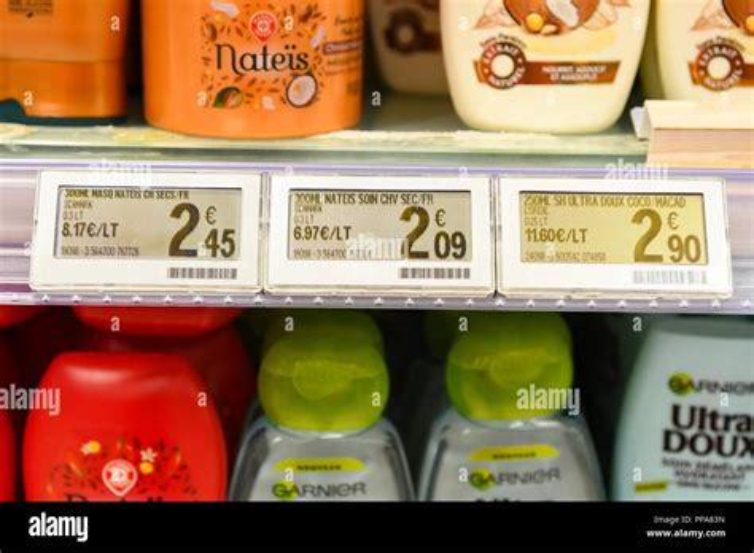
Measure longest side of the barcode at (670, 277). No need to be exact. Reply in plain English.
Answer:
It's about 0.02 m long.
Would the shampoo bottle at (123, 431) make it through a 0.12 m-wide passage? Yes or no?
Answer:
yes
How wide should I open the fingers to get around the green bottle cap at (323, 383)? No need to be exact. Reply in plain English.
Answer:
I'd put it at 0.04 m.
